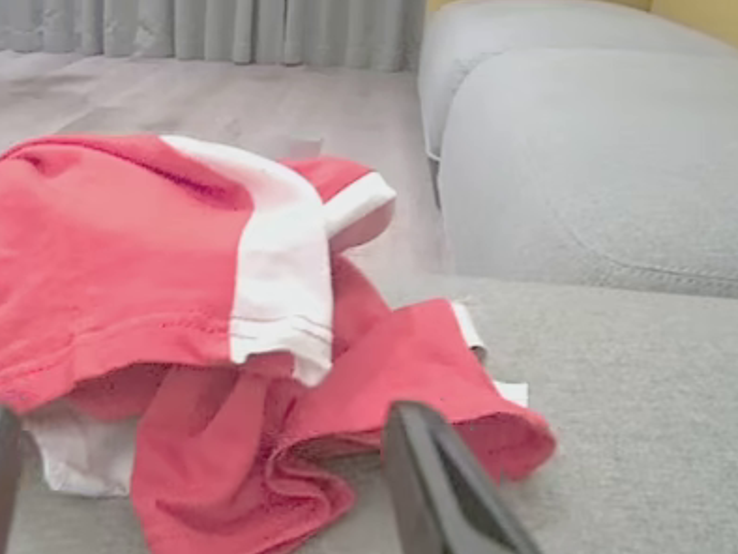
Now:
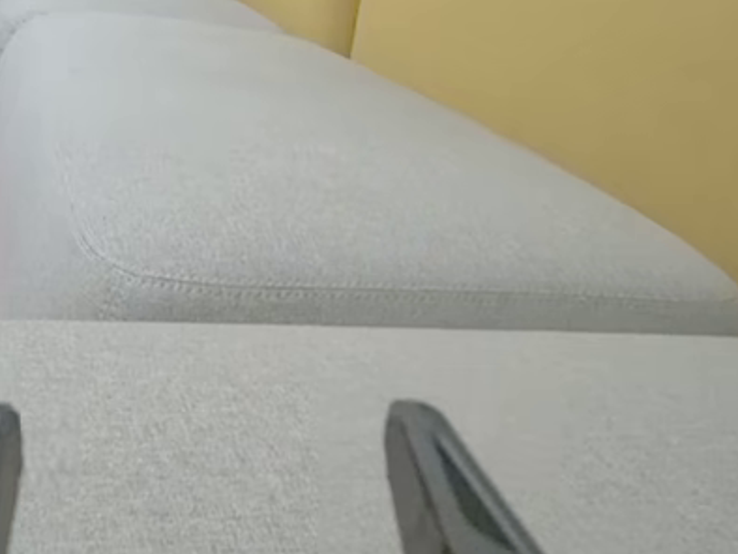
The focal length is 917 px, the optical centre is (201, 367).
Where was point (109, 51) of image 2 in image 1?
[575, 81]
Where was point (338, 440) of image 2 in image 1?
out of view
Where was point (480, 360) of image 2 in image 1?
out of view
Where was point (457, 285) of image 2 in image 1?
out of view
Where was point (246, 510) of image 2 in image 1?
out of view
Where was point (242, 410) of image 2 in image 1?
out of view
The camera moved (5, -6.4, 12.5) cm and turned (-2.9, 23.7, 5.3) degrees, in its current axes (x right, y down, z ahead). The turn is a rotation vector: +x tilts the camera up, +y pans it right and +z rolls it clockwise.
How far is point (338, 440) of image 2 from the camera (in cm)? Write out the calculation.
In image 1: out of view, so can't triangulate
Depth ≈ 33.2 cm
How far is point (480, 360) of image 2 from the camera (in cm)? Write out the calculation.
In image 1: out of view, so can't triangulate
Depth ≈ 41.7 cm
